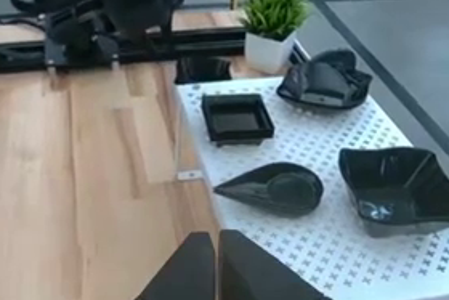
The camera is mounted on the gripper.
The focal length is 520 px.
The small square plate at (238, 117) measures 6.5 centimetres across.
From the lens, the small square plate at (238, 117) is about 53.7 centimetres away.
